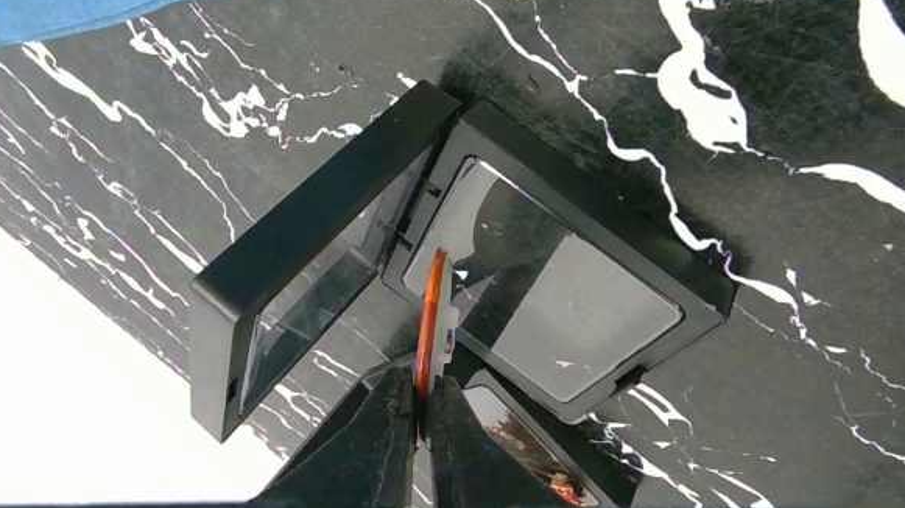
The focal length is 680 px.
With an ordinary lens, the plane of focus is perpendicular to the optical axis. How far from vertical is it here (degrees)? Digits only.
37
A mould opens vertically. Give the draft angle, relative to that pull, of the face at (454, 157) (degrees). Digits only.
85
